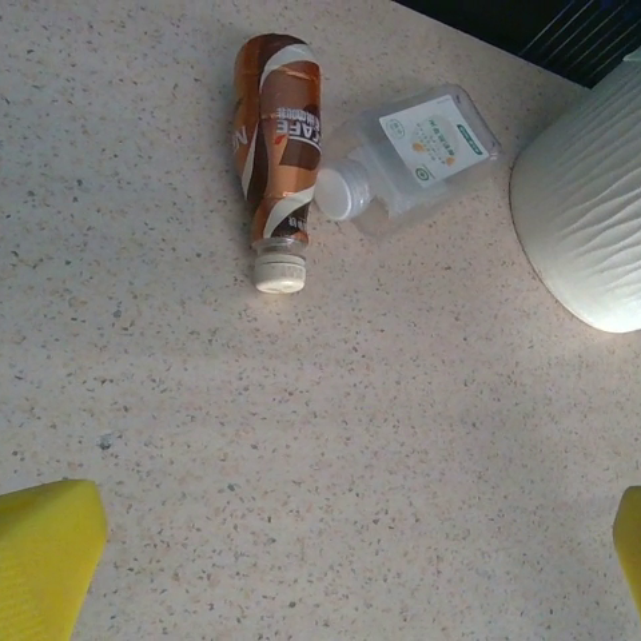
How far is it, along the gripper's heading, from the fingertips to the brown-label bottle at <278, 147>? Approx. 265 millimetres.
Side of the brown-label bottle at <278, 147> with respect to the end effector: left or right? Going by the photo, left.
